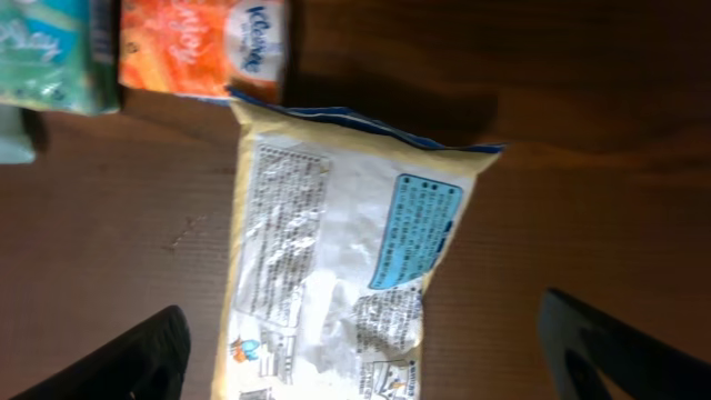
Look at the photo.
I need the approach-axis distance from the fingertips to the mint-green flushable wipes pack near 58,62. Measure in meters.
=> 0.100 m
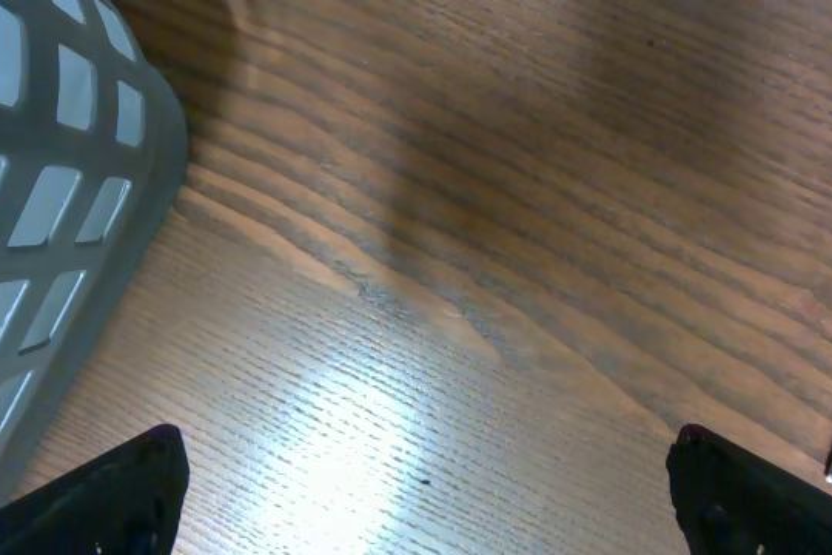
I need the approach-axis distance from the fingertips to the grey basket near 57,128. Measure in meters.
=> 0.053 m
